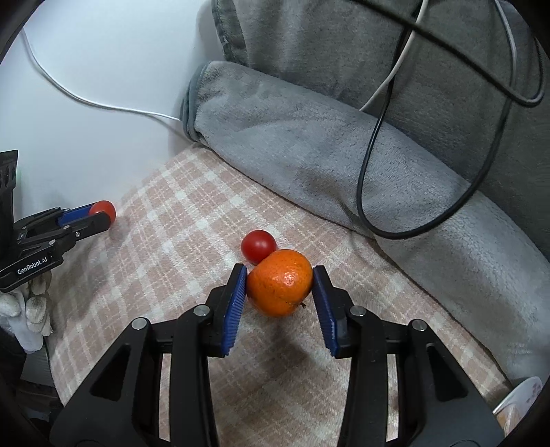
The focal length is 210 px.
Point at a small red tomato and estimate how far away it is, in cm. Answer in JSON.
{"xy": [258, 244], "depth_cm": 14.4}
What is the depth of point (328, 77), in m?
0.146
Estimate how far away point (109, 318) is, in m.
0.136
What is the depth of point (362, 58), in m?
0.109
